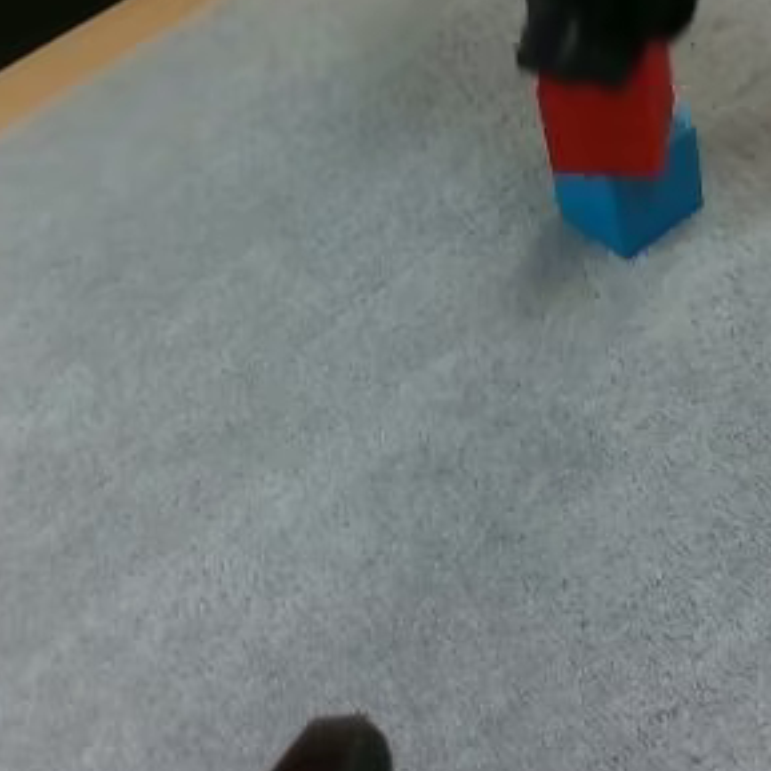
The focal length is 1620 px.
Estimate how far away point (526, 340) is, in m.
0.561
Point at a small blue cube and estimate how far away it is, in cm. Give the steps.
Pixel: (630, 217)
Endpoints: (577, 225), (696, 159)
Size in the image = √((696 − 577)² + (225 − 159)²) = 136 px
Physical size ≈ 4.9 cm
Depth = focal length × physical size ÷ size in the image = 1620 × 4.9 ÷ 136 = 58.4 cm
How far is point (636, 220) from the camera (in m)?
0.567
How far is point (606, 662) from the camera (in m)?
0.476
